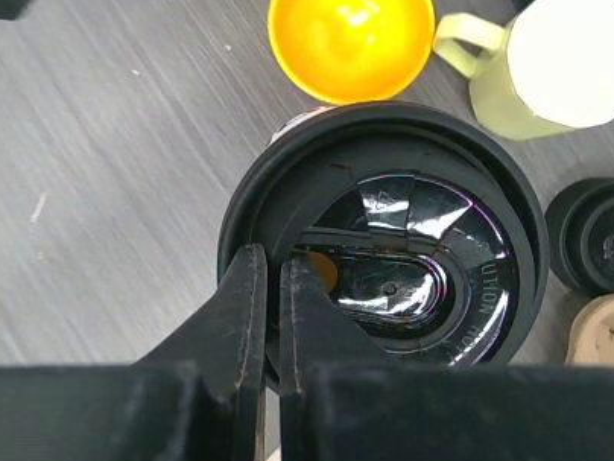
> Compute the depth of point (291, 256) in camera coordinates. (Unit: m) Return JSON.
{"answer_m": 0.137}
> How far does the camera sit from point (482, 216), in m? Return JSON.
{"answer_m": 0.146}
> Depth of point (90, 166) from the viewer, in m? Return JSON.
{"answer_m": 0.443}
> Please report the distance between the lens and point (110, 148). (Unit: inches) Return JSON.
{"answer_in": 17.4}
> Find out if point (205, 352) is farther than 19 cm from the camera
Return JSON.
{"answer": false}
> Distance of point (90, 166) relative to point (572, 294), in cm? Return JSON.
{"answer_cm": 37.7}
